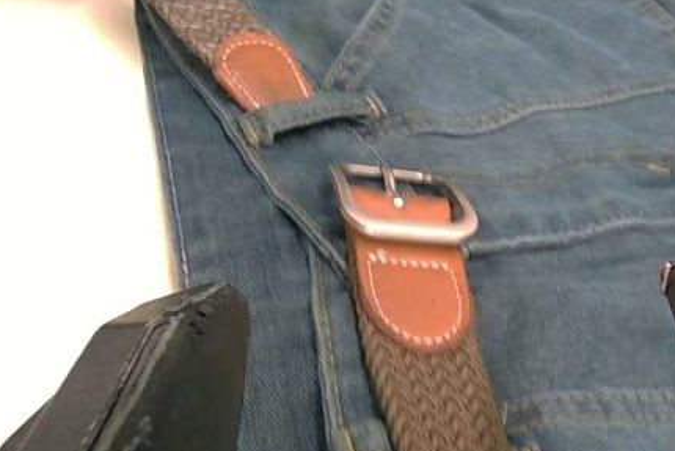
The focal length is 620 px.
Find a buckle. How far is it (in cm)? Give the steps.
Position in the image: (397, 230)
Edges: (338, 198), (475, 213)
Size in pixels = √((475 - 338)² + (213 - 198)²) = 138 px
Real size ≈ 4.2 cm
Distance = focal length · real size / size in pixels = 620 · 4.2 / 138 = 18.9 cm
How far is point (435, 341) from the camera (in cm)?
15.5
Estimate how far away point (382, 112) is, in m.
0.23
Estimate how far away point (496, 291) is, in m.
0.18
